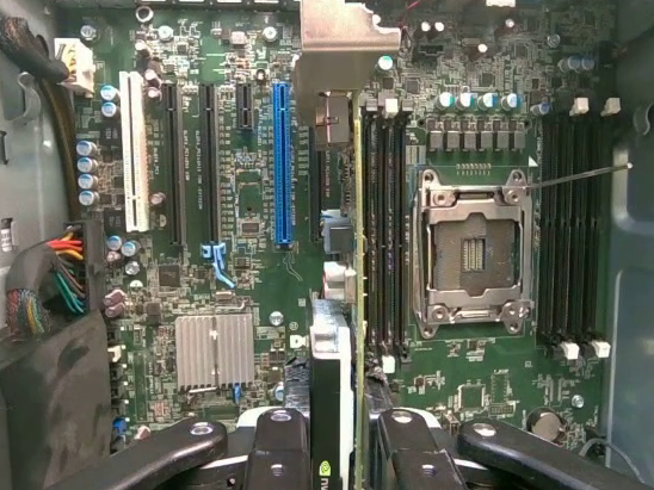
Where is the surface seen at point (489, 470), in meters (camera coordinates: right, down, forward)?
(0.033, 0.045, 0.096)

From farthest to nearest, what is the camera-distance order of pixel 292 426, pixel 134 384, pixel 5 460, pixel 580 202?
1. pixel 580 202
2. pixel 134 384
3. pixel 5 460
4. pixel 292 426

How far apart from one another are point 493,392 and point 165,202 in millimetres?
235

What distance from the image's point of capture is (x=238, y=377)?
0.277 meters

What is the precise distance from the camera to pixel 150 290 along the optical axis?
0.885 ft

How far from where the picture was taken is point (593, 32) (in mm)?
288

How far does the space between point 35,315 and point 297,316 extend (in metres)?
0.139

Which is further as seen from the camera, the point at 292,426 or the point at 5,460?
the point at 5,460

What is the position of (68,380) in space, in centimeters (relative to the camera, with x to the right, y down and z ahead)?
(-11.2, 5.9, 19.9)

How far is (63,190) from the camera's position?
256mm

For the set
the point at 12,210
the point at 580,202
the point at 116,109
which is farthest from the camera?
the point at 580,202

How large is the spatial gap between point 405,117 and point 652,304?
177 mm

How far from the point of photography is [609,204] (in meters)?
0.300

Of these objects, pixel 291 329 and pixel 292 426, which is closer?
pixel 292 426

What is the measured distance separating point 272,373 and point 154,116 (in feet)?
0.543

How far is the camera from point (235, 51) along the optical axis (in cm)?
26.2

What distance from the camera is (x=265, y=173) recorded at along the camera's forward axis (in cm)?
27.2

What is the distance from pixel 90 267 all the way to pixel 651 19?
0.334 m

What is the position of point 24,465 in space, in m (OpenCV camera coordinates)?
(-0.109, 0.080, 0.165)

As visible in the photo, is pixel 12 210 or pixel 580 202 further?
pixel 580 202

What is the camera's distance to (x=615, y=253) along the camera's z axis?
0.299 metres

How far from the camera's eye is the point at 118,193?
26.2 cm

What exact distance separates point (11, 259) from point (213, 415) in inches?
5.67
